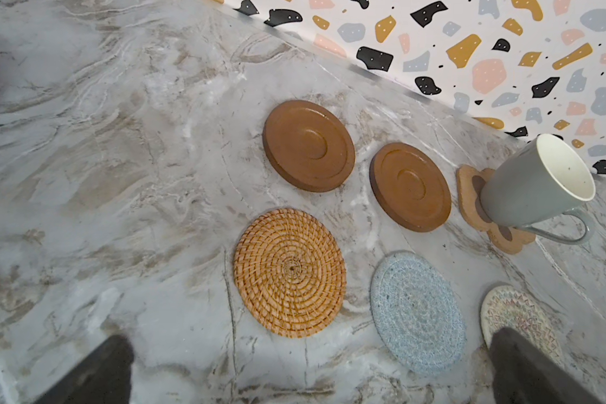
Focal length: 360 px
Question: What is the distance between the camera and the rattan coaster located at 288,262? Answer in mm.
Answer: approx. 332 millimeters

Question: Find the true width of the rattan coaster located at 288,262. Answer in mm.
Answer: approx. 102 millimeters

